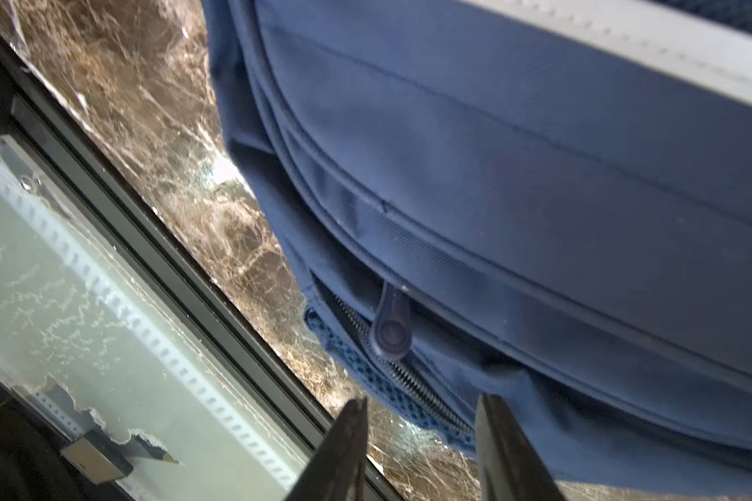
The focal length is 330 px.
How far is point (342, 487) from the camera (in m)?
0.07
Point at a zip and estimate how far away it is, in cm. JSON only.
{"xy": [416, 385], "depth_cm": 13.4}
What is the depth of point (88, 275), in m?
0.27
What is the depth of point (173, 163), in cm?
19.4
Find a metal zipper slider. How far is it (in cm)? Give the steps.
Pixel: (390, 334)
Opposite edges: (375, 318), (411, 328)
Apparent size = √((411 − 375)² + (328 − 318)²) = 37 px
Real size ≈ 1.2 cm
Depth = focal length × real size / apparent size = 330 × 1.2 / 37 = 10.7 cm
